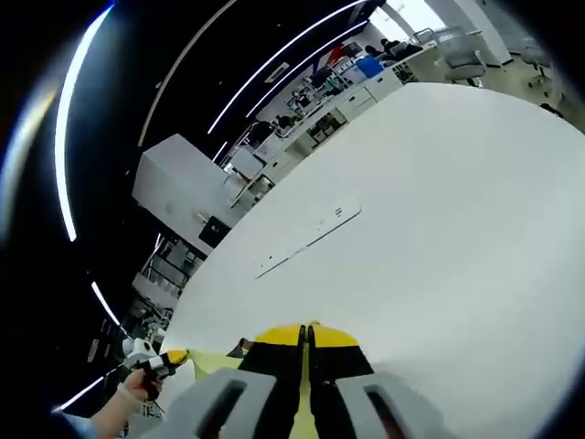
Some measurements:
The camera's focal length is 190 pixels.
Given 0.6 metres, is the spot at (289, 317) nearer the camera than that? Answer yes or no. yes
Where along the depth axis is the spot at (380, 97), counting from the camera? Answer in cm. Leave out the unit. 153.0
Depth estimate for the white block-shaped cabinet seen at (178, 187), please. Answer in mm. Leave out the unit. 2424
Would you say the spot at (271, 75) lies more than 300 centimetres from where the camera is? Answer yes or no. yes
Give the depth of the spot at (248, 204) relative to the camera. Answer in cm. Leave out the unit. 307.1
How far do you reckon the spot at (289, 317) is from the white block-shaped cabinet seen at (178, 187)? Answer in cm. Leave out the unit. 294.4
